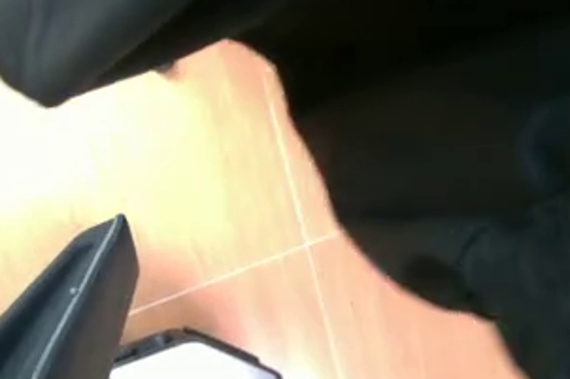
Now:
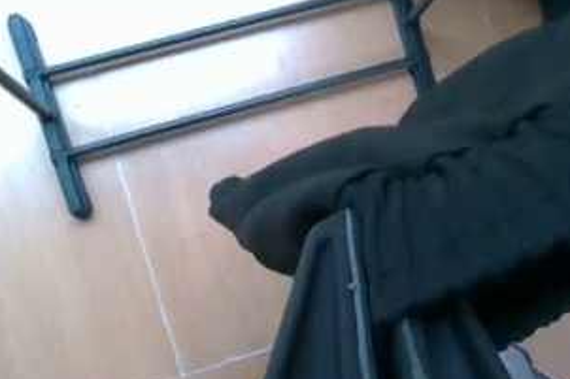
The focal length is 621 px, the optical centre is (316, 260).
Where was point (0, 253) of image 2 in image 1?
out of view
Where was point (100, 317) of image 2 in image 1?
out of view
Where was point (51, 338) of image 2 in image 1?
out of view
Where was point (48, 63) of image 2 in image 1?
out of view
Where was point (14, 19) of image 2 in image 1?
out of view
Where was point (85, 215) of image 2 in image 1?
out of view
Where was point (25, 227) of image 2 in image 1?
out of view
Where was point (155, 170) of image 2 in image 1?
out of view
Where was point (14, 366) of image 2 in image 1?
out of view
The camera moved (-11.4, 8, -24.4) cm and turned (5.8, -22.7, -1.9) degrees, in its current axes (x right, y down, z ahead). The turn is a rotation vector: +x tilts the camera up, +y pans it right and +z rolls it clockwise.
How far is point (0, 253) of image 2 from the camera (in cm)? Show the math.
Match in image 1: out of view, so can't triangulate
Depth by eye ≈ 115.6 cm
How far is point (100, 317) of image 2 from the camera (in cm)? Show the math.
Match in image 1: out of view, so can't triangulate
Depth by eye ≈ 117.8 cm
